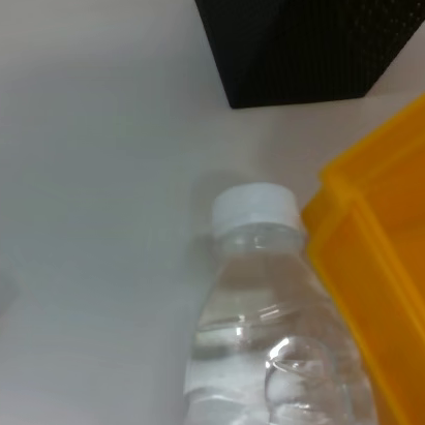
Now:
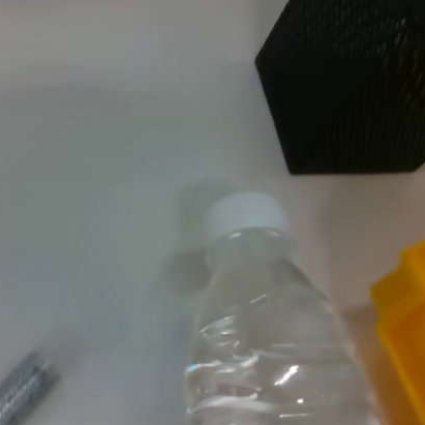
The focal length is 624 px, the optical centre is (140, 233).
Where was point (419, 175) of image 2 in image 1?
[369, 100]
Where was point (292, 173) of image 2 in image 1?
[233, 107]
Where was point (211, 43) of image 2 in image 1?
out of view
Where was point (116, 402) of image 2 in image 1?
[49, 343]
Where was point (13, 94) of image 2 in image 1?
out of view
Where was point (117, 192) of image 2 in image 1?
[49, 137]
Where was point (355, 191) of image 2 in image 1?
[299, 122]
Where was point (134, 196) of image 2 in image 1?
[67, 140]
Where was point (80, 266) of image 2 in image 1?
[11, 212]
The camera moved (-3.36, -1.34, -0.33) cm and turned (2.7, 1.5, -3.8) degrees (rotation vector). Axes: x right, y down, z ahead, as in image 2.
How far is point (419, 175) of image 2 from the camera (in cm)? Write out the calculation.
Same point in image 1: (369, 100)
Lens distortion: small
With the camera's turn undone = (369, 100) rotated by (-2.7, -1.5, 3.8) degrees = (356, 146)
Parallax in x = 356 − 419 = -63 px
Pixels from centre = 356 − 140 = 216 px
Depth = (focal length × move right − pixels from centre × move ahead) ÷ parallax = (624 × (-3.36) − 216 × (-0.33)) ÷ (-63) = (-2096.64 − (-71.28)) ÷ (-63) = -2025.36 ÷ (-63) = 32.1 cm
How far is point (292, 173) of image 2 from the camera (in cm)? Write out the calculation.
Same point in image 1: (233, 107)
Lens distortion: small
With the camera's turn undone = (233, 107) rotated by (-2.7, -1.5, 3.8) degrees = (223, 144)
Parallax in x = 223 − 292 = -69 px
Pixels from centre = 223 − 140 = 83 px
Depth = (focal length × move right − pixels from centre × move ahead) ÷ parallax = (624 × (-3.36) − 83 × (-0.33)) ÷ (-69) = (-2096.64 − (-27.39)) ÷ (-69) = -2069.25 ÷ (-69) = 30.0 cm
